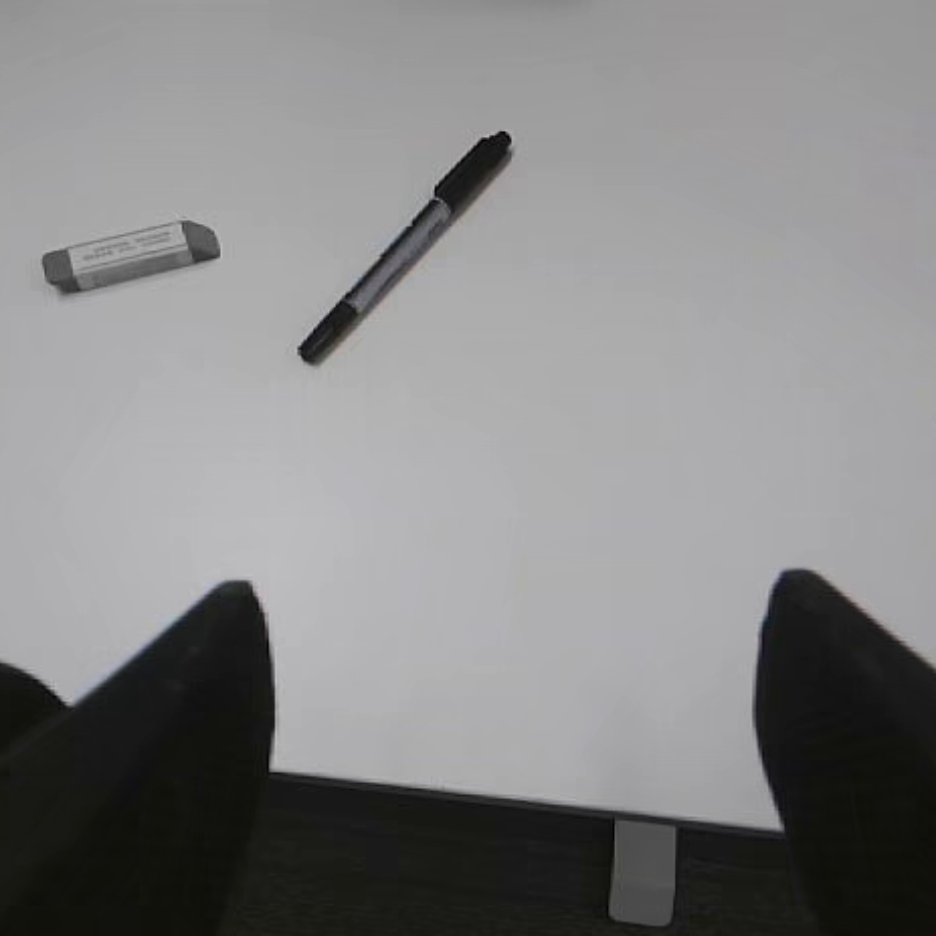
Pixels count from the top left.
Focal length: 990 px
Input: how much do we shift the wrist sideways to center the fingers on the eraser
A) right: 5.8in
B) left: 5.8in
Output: B
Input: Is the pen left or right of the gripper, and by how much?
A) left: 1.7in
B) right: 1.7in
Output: A
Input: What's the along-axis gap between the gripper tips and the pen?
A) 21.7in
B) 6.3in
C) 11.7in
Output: C
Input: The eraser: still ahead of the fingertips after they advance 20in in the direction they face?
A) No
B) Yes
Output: A
